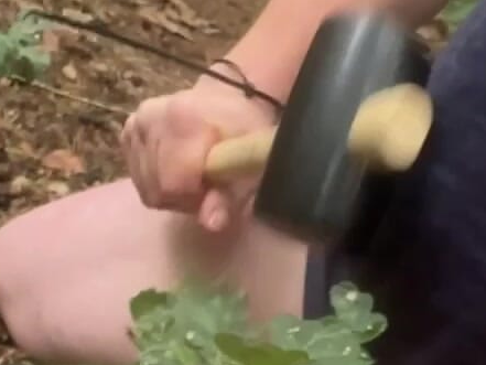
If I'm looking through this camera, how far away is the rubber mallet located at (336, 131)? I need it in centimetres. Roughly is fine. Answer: around 84cm
